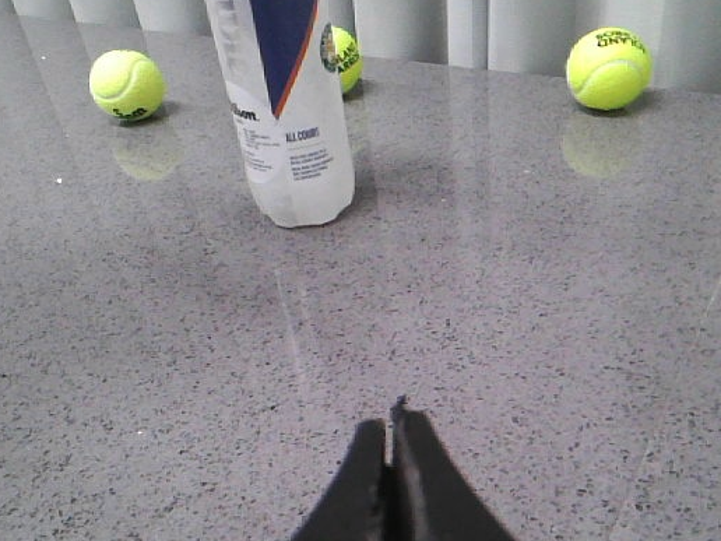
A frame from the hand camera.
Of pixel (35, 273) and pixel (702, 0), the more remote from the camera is pixel (702, 0).
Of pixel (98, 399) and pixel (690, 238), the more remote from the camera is pixel (690, 238).
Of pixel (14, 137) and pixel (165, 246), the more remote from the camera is pixel (14, 137).
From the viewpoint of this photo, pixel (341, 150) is 470 millimetres away.
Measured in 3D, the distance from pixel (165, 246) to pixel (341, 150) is 139 millimetres.
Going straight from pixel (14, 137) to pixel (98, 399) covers 421 millimetres.
